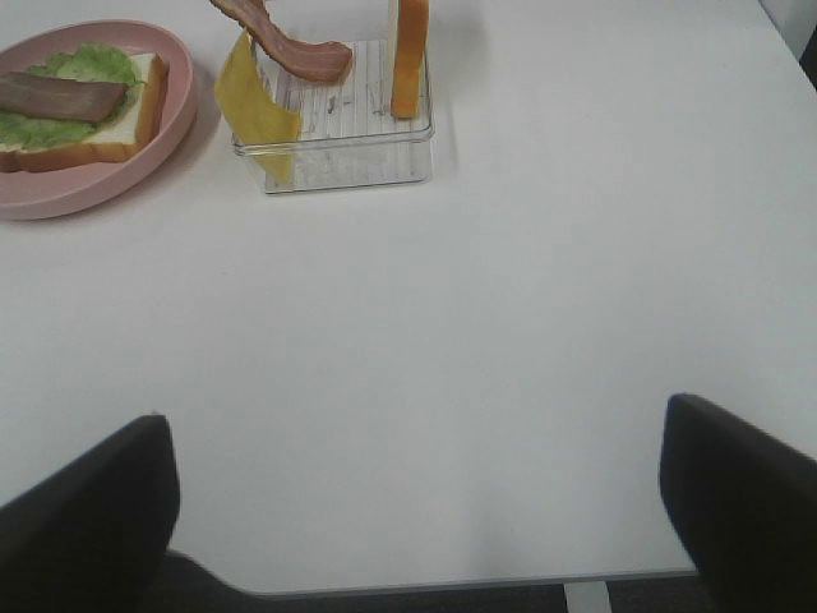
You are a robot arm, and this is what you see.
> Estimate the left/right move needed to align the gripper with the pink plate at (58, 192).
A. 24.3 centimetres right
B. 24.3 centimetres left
B
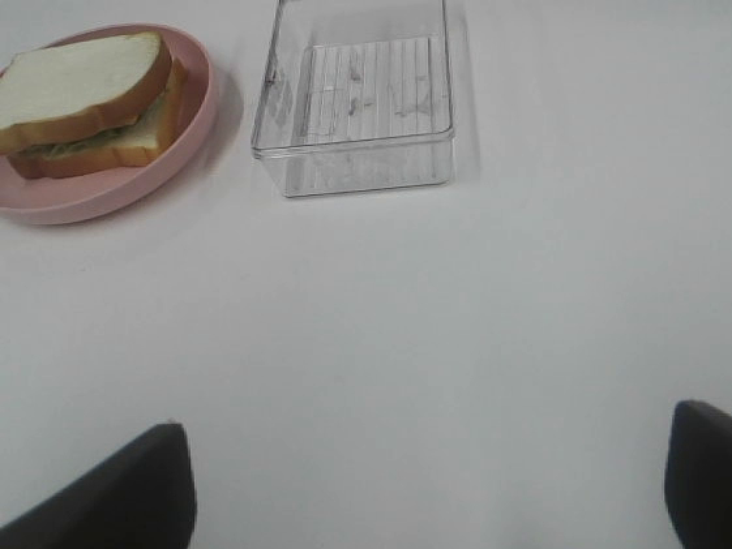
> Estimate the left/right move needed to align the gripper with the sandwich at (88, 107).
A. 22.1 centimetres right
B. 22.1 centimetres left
B
